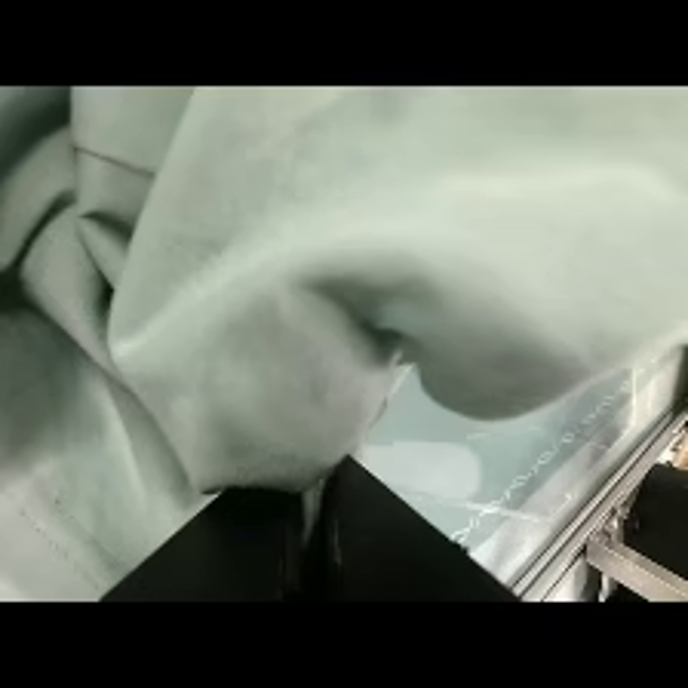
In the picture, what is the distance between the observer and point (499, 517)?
410 mm

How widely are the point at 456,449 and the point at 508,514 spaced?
0.093 metres

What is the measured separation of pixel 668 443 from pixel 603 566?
0.132 metres

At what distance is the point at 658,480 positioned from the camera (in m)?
0.570

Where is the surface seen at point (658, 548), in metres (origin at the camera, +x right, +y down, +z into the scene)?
(0.253, 0.144, 0.552)

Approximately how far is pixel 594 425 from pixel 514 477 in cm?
12.2

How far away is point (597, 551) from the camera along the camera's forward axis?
53.7 cm

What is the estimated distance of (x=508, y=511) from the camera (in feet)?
1.372

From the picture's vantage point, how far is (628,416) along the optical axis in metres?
0.562

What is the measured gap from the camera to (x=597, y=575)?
56.9 cm

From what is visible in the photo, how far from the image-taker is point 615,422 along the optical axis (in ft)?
1.773

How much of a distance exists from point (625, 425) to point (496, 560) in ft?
0.660

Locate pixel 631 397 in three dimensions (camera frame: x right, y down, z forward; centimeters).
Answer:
(23.5, 3.2, 55.9)

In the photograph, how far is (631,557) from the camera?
53.3 centimetres

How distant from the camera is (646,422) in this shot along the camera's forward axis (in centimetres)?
60.1

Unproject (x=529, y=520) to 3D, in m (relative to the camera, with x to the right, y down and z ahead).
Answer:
(0.126, 0.100, 0.446)
